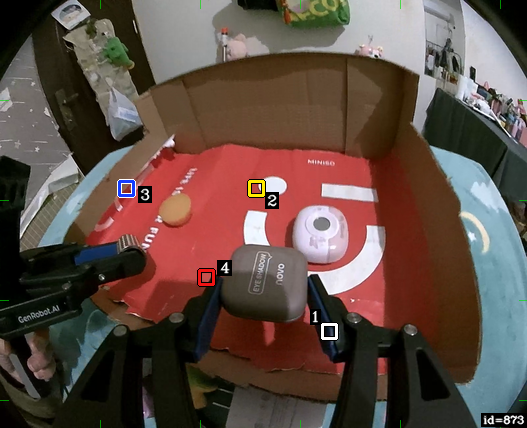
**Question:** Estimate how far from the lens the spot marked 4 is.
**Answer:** 16.5 cm

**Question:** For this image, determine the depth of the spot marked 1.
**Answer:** 7.0 cm

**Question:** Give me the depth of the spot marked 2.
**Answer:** 22.6 cm

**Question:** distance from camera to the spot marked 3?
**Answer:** 23.1 cm

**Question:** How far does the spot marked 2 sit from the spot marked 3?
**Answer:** 18.4 cm

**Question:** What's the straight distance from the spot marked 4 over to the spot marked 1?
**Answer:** 12.2 cm

